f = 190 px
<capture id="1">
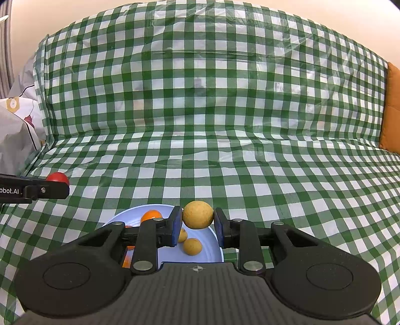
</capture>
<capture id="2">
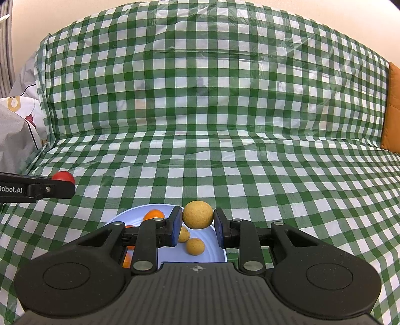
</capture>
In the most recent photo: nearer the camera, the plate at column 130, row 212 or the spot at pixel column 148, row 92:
the plate at column 130, row 212
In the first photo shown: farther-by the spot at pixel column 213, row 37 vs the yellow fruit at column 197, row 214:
12.5in
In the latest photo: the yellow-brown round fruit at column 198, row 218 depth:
5.4in
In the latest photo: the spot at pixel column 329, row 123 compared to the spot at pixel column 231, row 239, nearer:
the spot at pixel column 231, row 239
